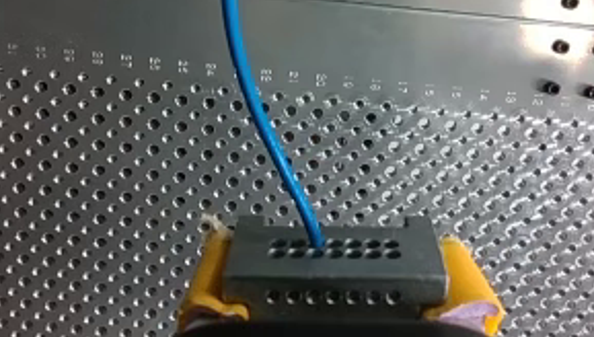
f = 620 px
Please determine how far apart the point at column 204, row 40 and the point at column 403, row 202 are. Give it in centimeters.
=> 18.9
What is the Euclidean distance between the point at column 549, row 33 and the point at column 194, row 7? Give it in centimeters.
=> 24.8
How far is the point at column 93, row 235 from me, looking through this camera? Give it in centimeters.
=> 48.1
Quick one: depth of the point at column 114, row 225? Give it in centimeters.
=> 47.8
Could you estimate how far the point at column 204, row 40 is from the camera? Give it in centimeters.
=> 43.5
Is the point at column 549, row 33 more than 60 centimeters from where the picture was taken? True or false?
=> false
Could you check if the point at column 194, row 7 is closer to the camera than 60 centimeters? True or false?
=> true
